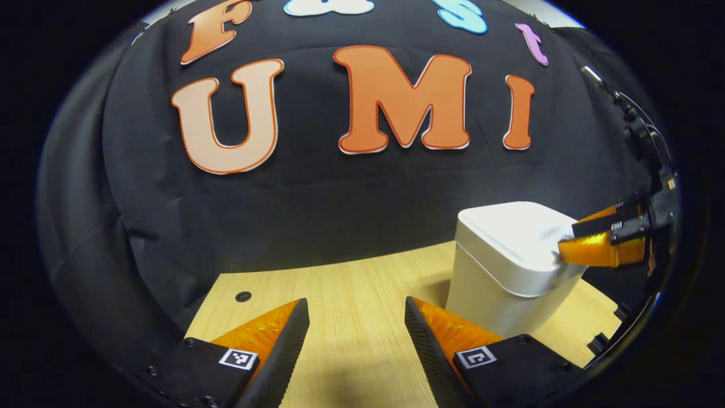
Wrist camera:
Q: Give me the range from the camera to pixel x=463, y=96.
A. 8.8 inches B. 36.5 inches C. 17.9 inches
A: C
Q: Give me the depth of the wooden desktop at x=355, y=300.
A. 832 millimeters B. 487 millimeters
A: B
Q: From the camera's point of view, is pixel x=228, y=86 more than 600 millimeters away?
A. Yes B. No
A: B
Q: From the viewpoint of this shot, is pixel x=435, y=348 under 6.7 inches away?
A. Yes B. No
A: A
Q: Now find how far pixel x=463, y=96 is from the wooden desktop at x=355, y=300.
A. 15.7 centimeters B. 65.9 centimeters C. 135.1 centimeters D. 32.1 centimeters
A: B
